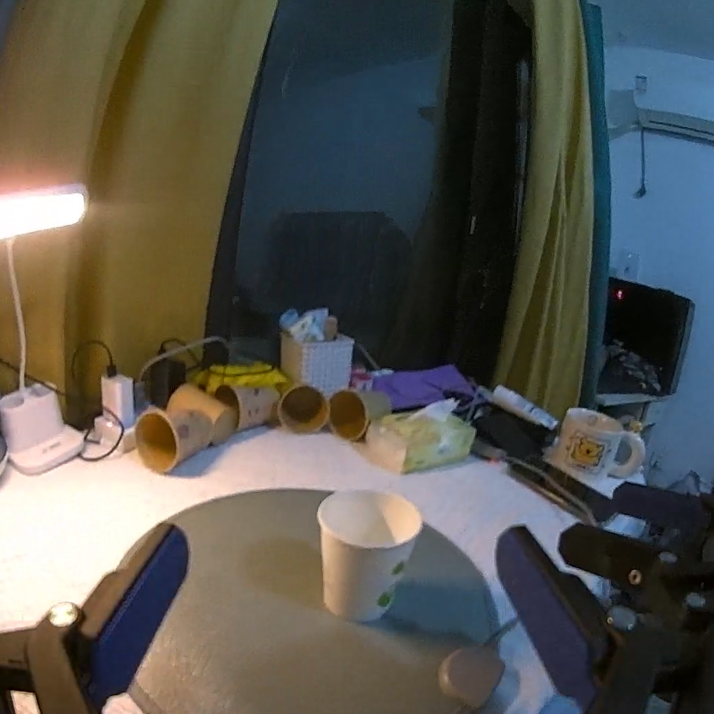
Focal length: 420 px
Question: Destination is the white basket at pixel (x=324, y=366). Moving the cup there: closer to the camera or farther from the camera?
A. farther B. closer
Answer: A.

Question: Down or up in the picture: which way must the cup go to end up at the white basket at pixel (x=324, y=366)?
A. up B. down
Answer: A.

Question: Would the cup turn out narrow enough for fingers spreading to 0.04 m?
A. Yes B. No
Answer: B.

